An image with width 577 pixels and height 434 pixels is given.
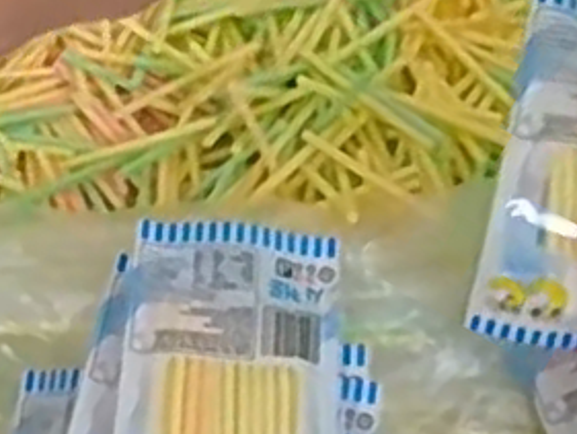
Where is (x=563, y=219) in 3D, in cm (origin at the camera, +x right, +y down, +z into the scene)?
(7.5, 0.0, 33.5)

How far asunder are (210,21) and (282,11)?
0.031 m

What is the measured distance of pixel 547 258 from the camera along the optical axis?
0.338m

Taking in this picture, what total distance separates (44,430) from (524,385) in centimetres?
15.3

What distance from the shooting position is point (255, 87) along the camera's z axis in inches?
17.75

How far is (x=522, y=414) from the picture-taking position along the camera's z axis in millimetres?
391

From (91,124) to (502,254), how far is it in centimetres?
19.1

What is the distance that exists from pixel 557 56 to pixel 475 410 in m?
0.122

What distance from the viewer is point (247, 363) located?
362 millimetres

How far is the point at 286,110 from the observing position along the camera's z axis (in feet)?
1.474

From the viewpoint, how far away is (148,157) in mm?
449

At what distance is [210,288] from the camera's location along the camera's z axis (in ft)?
1.215

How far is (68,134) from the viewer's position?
0.460 meters

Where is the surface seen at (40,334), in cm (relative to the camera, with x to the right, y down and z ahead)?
(-8.0, 3.7, 38.4)

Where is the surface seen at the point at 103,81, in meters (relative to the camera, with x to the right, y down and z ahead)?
(-0.075, -0.055, 0.473)

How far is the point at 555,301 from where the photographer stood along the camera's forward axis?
1.121 feet

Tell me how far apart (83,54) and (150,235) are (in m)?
0.127
